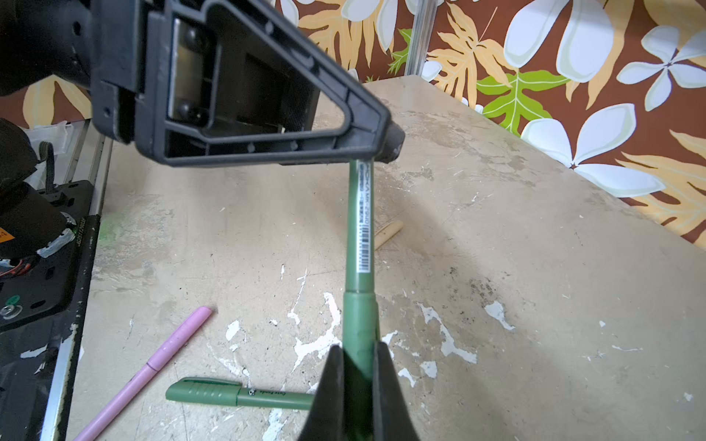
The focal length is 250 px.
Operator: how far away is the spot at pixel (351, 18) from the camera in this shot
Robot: Estimated at 58.0 cm.
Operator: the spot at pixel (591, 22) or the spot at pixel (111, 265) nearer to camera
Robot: the spot at pixel (111, 265)
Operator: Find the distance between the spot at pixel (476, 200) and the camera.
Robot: Roughly 37.7 cm.
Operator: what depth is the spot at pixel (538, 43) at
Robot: About 46.3 cm.
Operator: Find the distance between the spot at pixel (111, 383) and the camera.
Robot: It's roughly 21.2 cm from the lens.
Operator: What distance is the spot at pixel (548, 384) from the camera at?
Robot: Estimated at 22.5 cm.
